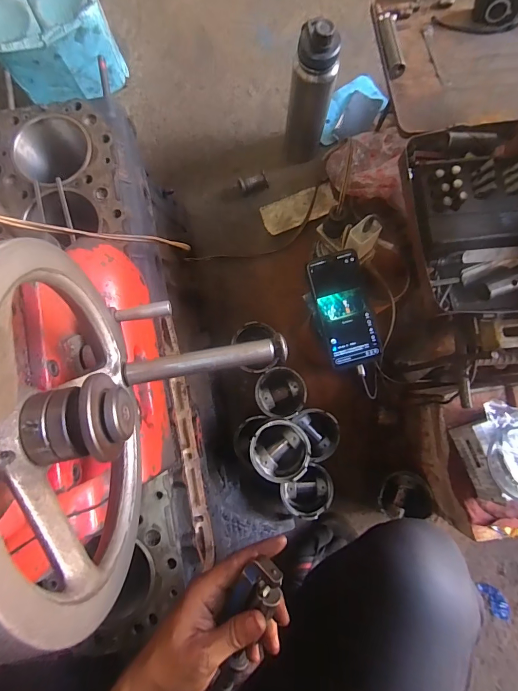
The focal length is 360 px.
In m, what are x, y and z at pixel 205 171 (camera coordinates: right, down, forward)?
(-0.119, -0.389, 0.802)

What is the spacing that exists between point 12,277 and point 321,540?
2.285 feet

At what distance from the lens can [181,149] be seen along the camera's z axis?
2.642ft

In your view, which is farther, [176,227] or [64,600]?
[176,227]

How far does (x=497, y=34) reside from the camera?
45.1 cm

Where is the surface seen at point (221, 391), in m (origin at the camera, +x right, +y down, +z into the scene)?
(-0.078, 0.094, 0.740)

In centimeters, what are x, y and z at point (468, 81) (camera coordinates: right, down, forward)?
(25.6, -32.4, 44.0)

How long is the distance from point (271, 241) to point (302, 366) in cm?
27.8

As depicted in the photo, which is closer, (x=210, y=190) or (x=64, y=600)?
(x=64, y=600)

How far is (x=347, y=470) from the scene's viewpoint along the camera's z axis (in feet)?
2.38

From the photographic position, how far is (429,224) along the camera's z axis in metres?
0.38

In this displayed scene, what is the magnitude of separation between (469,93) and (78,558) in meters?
0.59

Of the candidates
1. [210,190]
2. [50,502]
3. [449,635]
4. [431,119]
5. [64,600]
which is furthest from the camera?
[210,190]

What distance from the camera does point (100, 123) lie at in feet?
1.56

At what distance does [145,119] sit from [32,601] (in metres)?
0.94

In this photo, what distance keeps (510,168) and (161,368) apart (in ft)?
1.38

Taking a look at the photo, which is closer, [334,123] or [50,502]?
[50,502]

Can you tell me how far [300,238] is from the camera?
0.79m

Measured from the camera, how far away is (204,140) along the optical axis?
2.662 feet

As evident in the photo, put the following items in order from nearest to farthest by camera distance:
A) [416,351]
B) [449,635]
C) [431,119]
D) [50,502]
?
[50,502]
[449,635]
[431,119]
[416,351]

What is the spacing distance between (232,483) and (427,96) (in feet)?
2.17

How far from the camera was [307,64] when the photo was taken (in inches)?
23.22

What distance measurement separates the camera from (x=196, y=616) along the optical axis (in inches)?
11.77
